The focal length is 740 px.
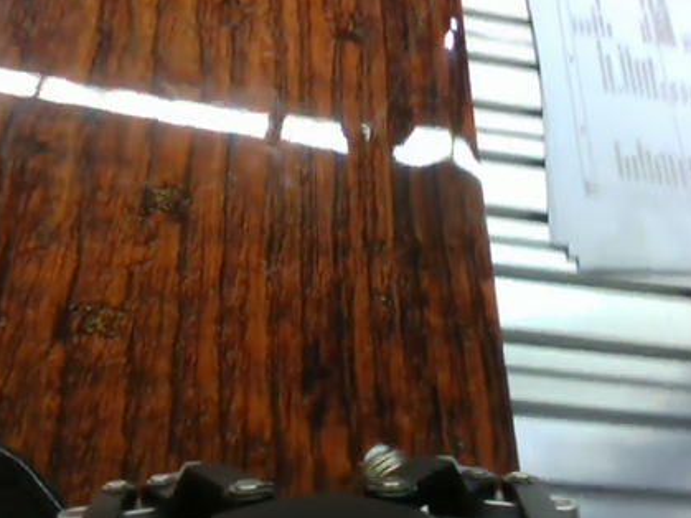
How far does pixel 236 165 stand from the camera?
41.7 cm

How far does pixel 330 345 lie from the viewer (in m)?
0.378

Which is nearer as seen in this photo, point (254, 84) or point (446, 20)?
point (254, 84)

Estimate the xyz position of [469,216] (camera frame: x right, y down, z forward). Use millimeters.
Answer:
(72, -24, 432)

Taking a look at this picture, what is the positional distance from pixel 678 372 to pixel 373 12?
29.0cm

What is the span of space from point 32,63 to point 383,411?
276 mm

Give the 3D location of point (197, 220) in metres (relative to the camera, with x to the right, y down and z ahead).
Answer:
(-0.079, -0.021, 0.397)

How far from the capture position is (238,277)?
15.19 inches

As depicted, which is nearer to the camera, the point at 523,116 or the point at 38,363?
the point at 38,363

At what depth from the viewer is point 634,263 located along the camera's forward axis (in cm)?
44.1

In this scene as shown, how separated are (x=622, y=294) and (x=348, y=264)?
6.30 inches

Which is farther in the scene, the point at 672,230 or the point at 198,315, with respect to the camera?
the point at 672,230

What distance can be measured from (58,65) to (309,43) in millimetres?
150

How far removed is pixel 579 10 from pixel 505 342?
271 millimetres

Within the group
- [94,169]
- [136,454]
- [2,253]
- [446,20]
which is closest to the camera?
[136,454]

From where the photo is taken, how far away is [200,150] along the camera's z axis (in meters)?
0.417

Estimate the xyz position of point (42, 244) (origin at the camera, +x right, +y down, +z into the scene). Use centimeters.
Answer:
(-15.3, -0.7, 37.4)

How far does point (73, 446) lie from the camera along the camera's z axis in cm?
33.4

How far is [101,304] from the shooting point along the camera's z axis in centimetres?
36.6

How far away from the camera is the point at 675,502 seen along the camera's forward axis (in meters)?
0.378

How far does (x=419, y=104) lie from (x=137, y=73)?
171 millimetres

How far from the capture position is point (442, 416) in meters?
0.373

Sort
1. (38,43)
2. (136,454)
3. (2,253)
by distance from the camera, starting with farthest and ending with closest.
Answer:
(38,43), (2,253), (136,454)
